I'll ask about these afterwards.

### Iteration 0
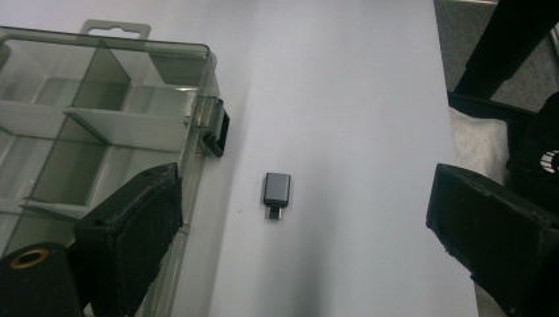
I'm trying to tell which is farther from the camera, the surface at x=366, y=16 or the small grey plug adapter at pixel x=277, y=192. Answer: I'd go with the surface at x=366, y=16.
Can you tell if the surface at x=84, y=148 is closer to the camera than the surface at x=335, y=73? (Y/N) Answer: Y.
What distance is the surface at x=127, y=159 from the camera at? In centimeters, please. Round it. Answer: 18 cm.

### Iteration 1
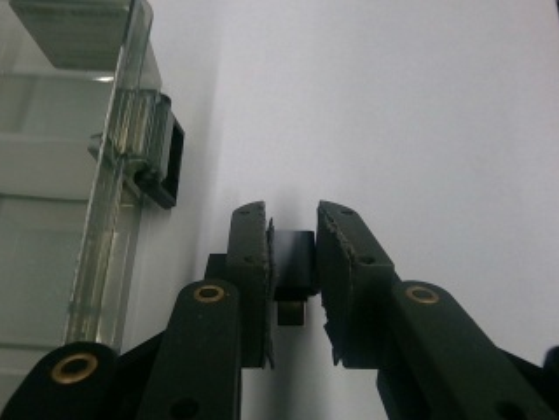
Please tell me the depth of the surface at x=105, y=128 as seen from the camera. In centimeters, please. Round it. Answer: It's roughly 9 cm from the lens.

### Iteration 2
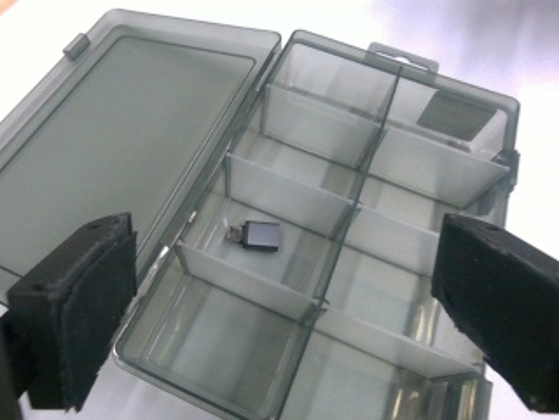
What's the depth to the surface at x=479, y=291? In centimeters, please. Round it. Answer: 8 cm.
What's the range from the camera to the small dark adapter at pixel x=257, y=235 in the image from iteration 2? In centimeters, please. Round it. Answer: 20 cm or so.
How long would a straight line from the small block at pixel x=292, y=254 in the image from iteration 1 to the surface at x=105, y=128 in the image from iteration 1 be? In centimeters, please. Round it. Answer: That's roughly 5 cm.
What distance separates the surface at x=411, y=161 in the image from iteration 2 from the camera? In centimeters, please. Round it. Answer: 21 cm from the camera.
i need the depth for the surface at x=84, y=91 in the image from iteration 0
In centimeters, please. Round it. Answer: The depth is 15 cm.
